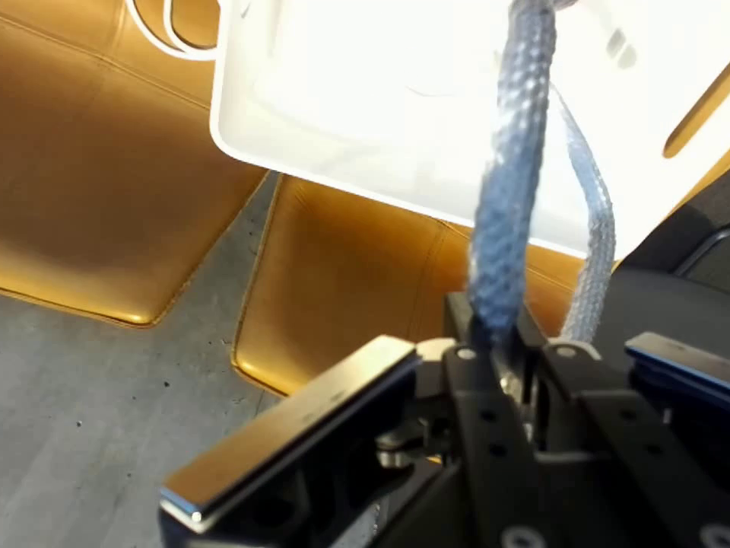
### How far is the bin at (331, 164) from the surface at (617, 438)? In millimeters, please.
414 mm

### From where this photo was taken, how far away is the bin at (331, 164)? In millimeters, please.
480 mm

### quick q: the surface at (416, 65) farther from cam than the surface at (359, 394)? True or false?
True

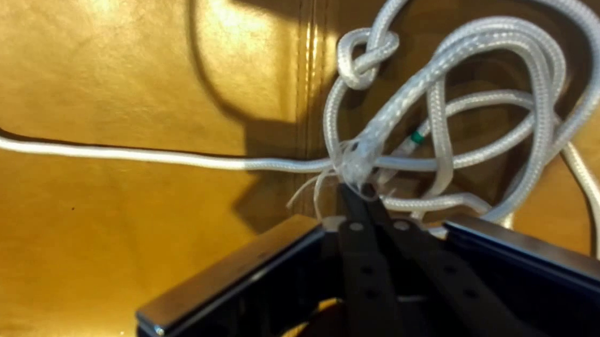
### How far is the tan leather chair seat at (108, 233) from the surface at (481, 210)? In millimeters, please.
203 mm

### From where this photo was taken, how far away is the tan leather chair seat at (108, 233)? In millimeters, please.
226 mm

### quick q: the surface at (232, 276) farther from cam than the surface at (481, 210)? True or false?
False

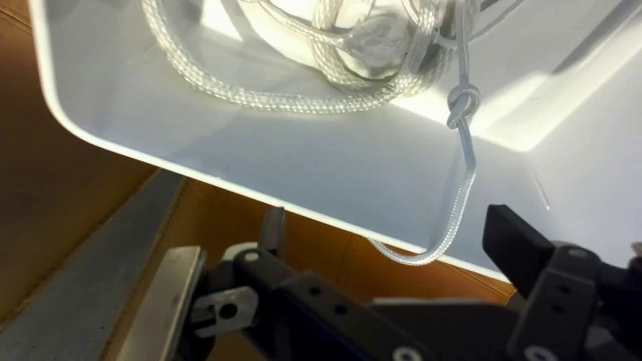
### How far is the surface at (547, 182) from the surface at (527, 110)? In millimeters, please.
67 mm

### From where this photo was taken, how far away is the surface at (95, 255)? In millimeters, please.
417 mm

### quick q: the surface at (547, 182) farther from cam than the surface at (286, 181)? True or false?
True

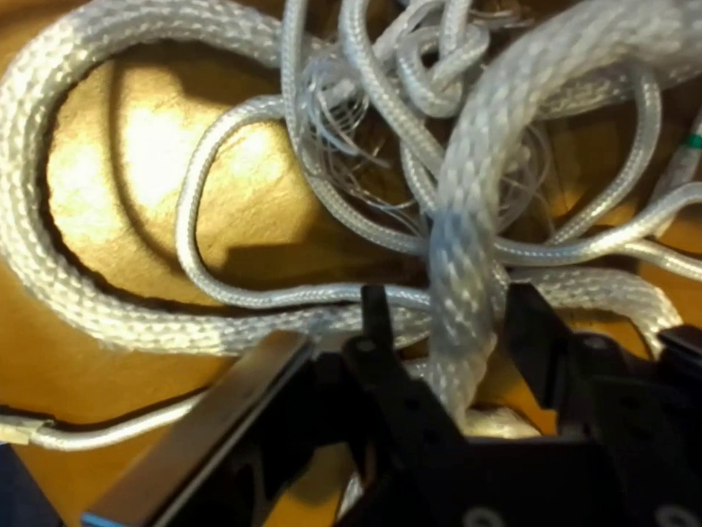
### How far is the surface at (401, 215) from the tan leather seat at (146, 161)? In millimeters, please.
82 mm

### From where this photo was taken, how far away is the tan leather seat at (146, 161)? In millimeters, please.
170 mm

